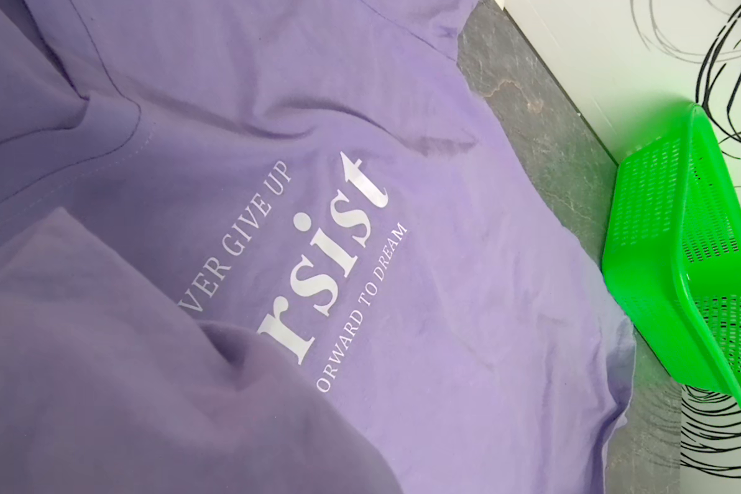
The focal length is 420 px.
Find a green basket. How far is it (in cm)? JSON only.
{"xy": [679, 260], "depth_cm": 42.1}
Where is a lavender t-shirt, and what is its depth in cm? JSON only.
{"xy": [207, 87], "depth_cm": 21.4}
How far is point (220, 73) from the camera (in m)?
0.219
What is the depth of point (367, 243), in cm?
27.5
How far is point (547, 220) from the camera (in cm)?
43.4
